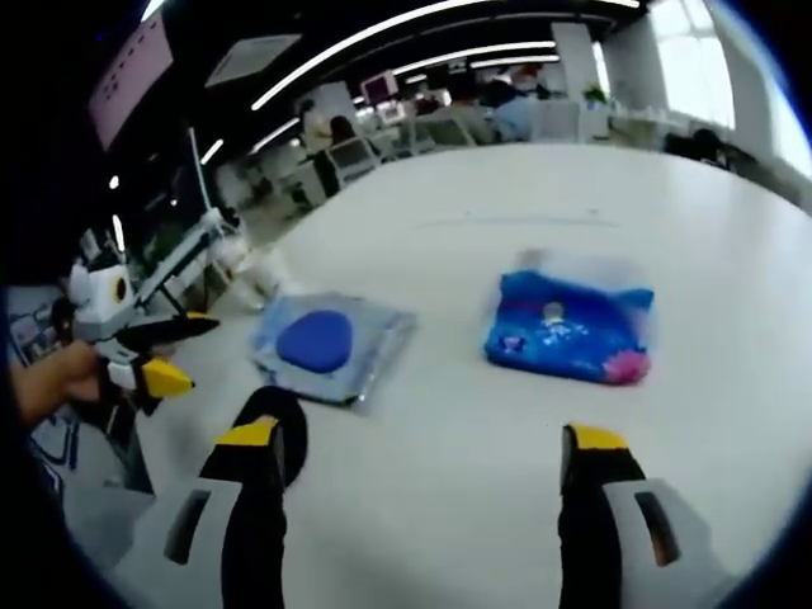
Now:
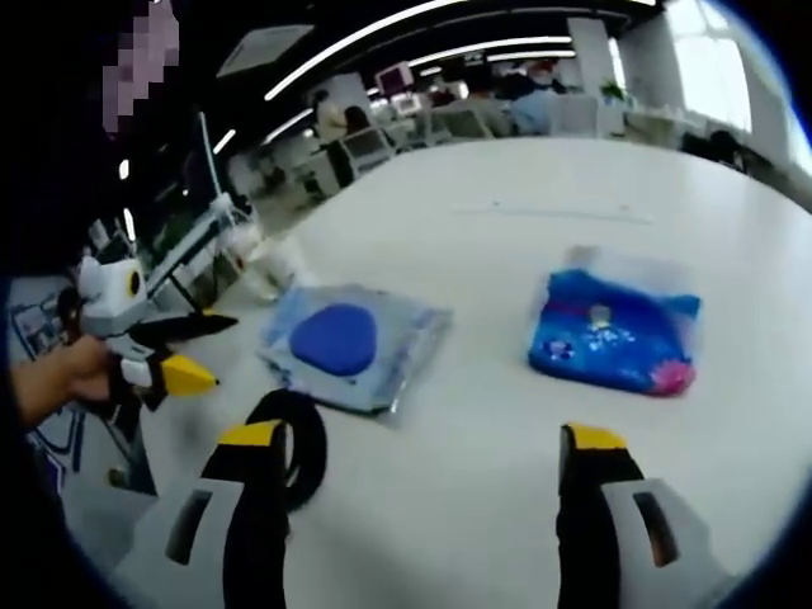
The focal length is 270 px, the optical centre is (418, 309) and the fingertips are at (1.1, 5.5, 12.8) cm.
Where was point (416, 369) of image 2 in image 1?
[385, 364]
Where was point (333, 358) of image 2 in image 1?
[313, 358]
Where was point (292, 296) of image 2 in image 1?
[277, 304]
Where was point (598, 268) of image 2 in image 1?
[549, 268]
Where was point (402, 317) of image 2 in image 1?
[375, 320]
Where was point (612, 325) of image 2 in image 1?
[565, 320]
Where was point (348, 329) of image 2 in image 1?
[327, 332]
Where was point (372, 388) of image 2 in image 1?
[346, 382]
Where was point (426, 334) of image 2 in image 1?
[394, 334]
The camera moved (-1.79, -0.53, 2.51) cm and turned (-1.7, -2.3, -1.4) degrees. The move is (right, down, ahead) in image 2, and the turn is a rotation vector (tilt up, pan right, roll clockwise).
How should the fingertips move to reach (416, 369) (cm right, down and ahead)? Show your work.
Match in image 1: (385, 364)
Lens distortion: small
Without the rotation = (385, 364) rotated by (1.7, 2.3, 1.4) degrees = (395, 355)
Shift in x = 395 − 416 = -21 px
Pixels from centre = 395 − 418 = -23 px
Depth = (focal length × move right − pixels from centre × move ahead) / shift = (270 × (-1.79) − (-23) × 2.51) / (-21) = (-483.3 − (-57.73)) / (-21) = -425.57 / (-21) = 20.3 cm
Right of the camera = (x − centre x) × depth / focal length = (416 − 418) × 20.3 / 270 = -0.2 cm
Down from the camera = (y − centre y) × depth / focal length = (369 − 309) × 20.3 / 270 = 4.5 cm
From the fingertips = (right, down, depth) − fingertips = (-0.2, 4.5, 20.3) − (1.1, 5.5, 12.8) = (-1.3, -1.0, 7.5) cm
Between the fingers? no
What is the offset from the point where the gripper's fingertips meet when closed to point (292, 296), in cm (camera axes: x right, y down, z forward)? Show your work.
Match in image 1: (277, 304)
Lens distortion: small
Without the rotation = (277, 304) rotated by (1.7, 2.3, 1.4) degrees = (291, 293)
Shift in y = 293 − 296 = -3 px, too small to triangulate
Depth ≈ 31.3 cm
Right of the camera ≈ -15.8 cm
Down from the camera ≈ -1.7 cm
From the fingertips = (right, down, depth) − fingertips = (-15.8, -1.7, 31.3) − (1.1, 5.5, 12.8) = (-16.9, -7.2, 18.5) cm
Between the fingers? no
